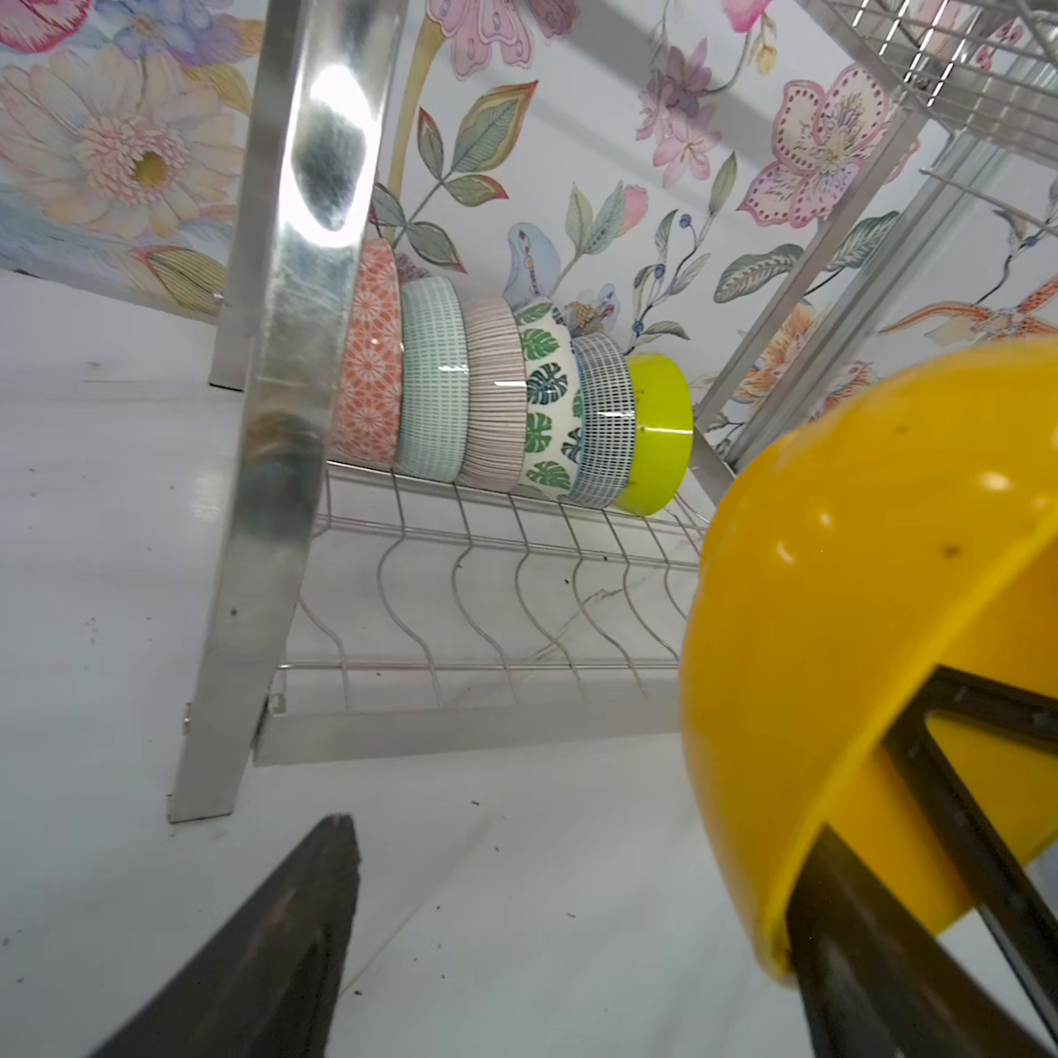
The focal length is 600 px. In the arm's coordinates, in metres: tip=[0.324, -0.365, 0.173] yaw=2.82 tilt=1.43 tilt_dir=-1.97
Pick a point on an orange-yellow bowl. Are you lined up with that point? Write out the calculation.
Orange-yellow bowl: pixel (925, 569)
Going straight down, the gripper lands: below the picture
Offset right in the picture: about 0.009 m
Offset up in the picture: about 0.001 m
Picture right, in the arm's axes = (cos(yaw), sin(yaw)) = (cos(2.82), sin(2.82)) = (-0.949, 0.316)
Picture up, in the arm's axes = (-sin(yaw), cos(yaw)) = (-0.316, -0.949)
Move = offset right * picture right + offset up * picture up = 0.009 * (-0.949, 0.316) + 0.001 * (-0.316, -0.949) = (-0.009, 0.002) m
Goal = tip + move = (0.324, -0.365) + (-0.009, 0.002) = (0.315, -0.363) m
Length of the move = sqrt((-0.009)^2 + 0.002^2) = 0.009 m
Lined up (within 0.02 m)? 0.009 < 0.02, so yes
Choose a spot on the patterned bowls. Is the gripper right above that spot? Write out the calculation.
Patterned bowls: pixel (435, 383)
Going straight down, the gripper lands: below the picture
Offset right in the picture: about -0.044 m
Offset up in the picture: about 0.237 m
Picture right, in the arm's axes = (cos(yaw), sin(yaw)) = (cos(2.82), sin(2.82)) = (-0.949, 0.316)
Picture up, in the arm's axes = (-sin(yaw), cos(yaw)) = (-0.316, -0.949)
Move = offset right * picture right + offset up * picture up = -0.044 * (-0.949, 0.316) + 0.237 * (-0.316, -0.949) = (-0.033, -0.239) m
Goal = tip + move = (0.324, -0.365) + (-0.033, -0.239) = (0.291, -0.604) m
Length of the move = sqrt((-0.033)^2 + (-0.239)^2) = 0.241 m
Lined up (within 0.02 m)? 0.241 >= 0.02, so no
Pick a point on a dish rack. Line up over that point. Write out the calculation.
Dish rack: pixel (300, 366)
Going straight down, the gripper lands: below the picture
Offset right in the picture: about -0.075 m
Offset up in the picture: about 0.090 m
Picture right, in the arm's axes = (cos(yaw), sin(yaw)) = (cos(2.82), sin(2.82)) = (-0.949, 0.316)
Picture up, in the arm's axes = (-sin(yaw), cos(yaw)) = (-0.316, -0.949)
Move = offset right * picture right + offset up * picture up = -0.075 * (-0.949, 0.316) + 0.090 * (-0.316, -0.949) = (0.043, -0.109) m
Goal = tip + move = (0.324, -0.365) + (0.043, -0.109) = (0.367, -0.474) m
Length of the move = sqrt(0.043^2 + (-0.109)^2) = 0.117 m
Already lined up (within 0.02 m)? 0.117 >= 0.02, so no
